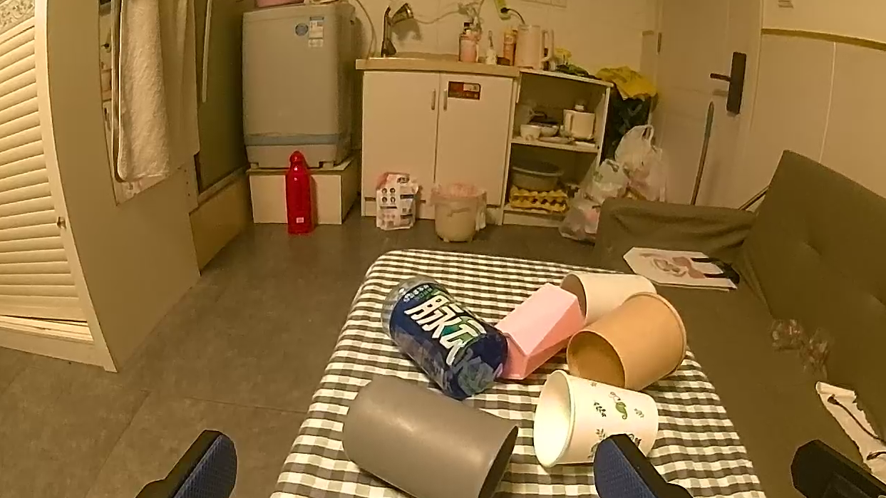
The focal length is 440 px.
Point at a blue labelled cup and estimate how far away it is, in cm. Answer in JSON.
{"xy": [445, 338], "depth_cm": 34.9}
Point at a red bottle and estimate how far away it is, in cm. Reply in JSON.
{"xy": [300, 191], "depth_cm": 190.9}
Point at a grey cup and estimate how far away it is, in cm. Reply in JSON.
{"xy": [425, 448], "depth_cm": 25.1}
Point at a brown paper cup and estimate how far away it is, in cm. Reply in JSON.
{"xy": [632, 340], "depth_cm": 33.6}
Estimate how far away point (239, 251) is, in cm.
181.8
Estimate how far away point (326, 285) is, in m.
1.590
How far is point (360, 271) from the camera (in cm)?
169.5
